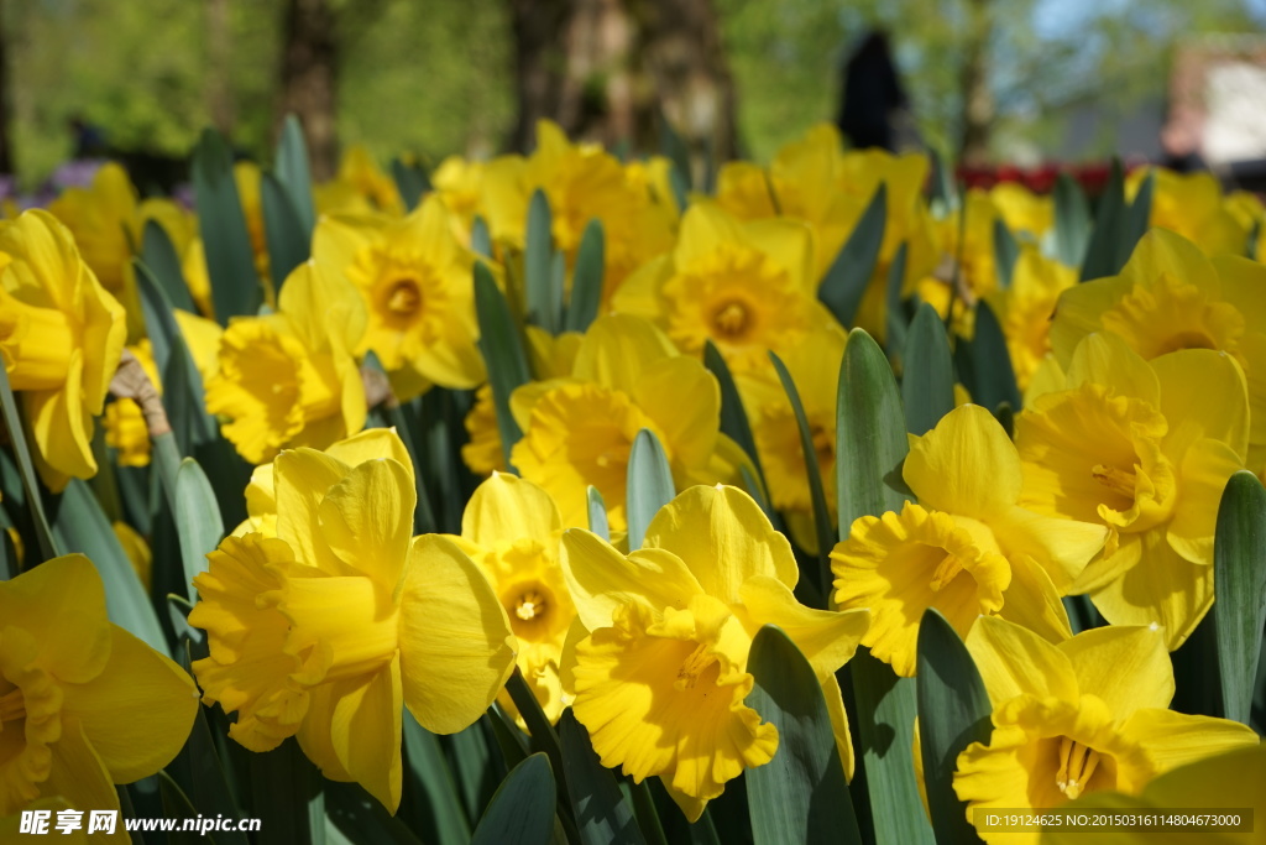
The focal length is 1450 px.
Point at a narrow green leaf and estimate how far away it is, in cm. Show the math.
Pixel: (812, 481)
Opposite edges: (773, 353), (824, 609)
Span in the image = √((824 − 773)² + (609 − 353)²) = 261 px
Physical span ≈ 7.2 cm
Distance from the camera = focal length × physical span ÷ span in the image = 1450 × 7.2 ÷ 261 = 40.0 cm
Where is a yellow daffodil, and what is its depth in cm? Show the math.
Pixel: (349, 624)
Opposite edges: (275, 462), (399, 801)
Span in the image = √((399 − 275)² + (801 − 462)²) = 361 px
Physical span ≈ 8.6 cm
Distance from the camera = focal length × physical span ÷ span in the image = 1450 × 8.6 ÷ 361 = 34.5 cm
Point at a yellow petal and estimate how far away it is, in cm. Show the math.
Pixel: (451, 639)
Opposite edges: (440, 537), (459, 730)
Span in the image = √((459 − 440)² + (730 − 537)²) = 194 px
Physical span ≈ 4.6 cm
Distance from the camera = focal length × physical span ÷ span in the image = 1450 × 4.6 ÷ 194 = 34.4 cm
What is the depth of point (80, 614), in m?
0.338
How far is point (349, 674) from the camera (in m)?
0.344
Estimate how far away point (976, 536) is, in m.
0.351
